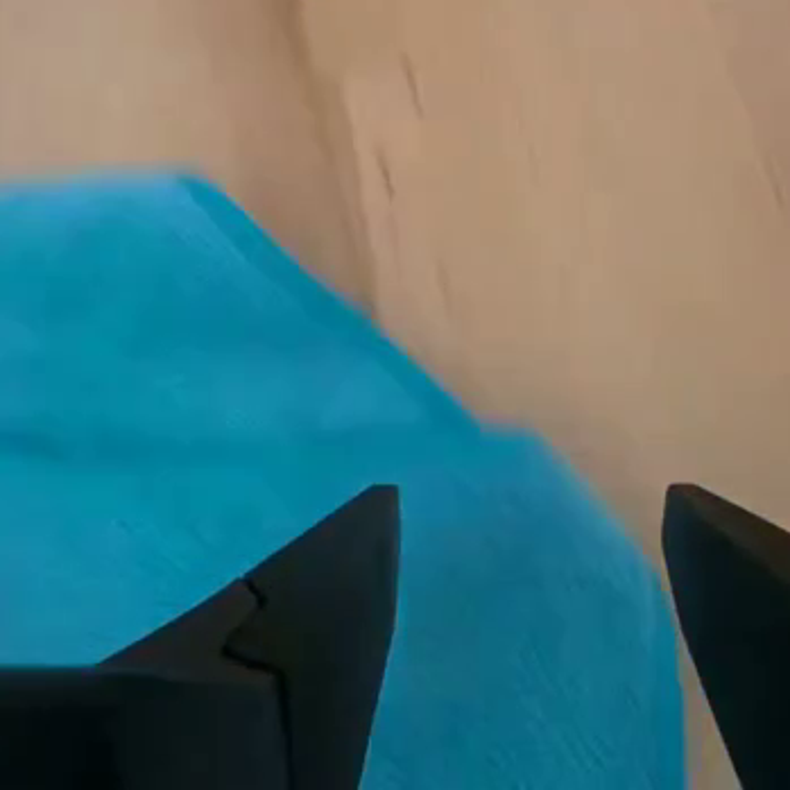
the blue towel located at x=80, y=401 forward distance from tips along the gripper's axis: 5cm
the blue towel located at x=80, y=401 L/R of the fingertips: Left
